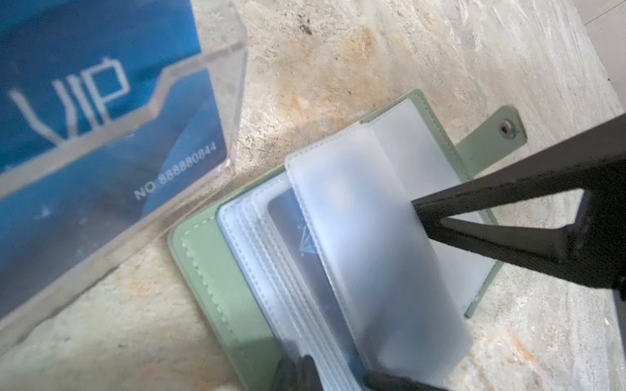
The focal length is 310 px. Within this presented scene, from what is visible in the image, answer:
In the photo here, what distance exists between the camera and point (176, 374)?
8.4 centimetres

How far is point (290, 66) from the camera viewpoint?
14.1cm

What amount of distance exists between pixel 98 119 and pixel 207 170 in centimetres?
3.5

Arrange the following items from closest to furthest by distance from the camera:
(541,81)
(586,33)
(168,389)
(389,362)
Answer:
1. (168,389)
2. (389,362)
3. (541,81)
4. (586,33)

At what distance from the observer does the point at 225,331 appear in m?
0.088

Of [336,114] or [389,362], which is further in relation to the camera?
[336,114]

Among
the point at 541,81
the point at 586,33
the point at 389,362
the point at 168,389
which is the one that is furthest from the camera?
the point at 586,33

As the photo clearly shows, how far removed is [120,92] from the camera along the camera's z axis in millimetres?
63

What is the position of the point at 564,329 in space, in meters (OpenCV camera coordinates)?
(0.165, 0.083, 0.214)

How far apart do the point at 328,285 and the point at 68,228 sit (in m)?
0.075

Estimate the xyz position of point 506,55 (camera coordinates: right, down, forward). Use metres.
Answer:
(0.178, -0.121, 0.298)

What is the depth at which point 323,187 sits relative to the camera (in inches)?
4.44

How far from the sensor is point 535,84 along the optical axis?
318 millimetres

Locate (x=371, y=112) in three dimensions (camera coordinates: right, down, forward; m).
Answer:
(0.030, -0.040, 0.164)

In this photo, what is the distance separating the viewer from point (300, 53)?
0.147 metres

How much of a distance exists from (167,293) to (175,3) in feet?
0.233

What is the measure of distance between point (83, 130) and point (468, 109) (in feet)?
0.761

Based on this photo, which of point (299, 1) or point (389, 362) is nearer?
point (389, 362)

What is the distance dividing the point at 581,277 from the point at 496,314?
0.058 m

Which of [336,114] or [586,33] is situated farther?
[586,33]

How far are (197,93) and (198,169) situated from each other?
0.070 feet

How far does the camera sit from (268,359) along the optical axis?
0.306ft

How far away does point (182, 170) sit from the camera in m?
0.085
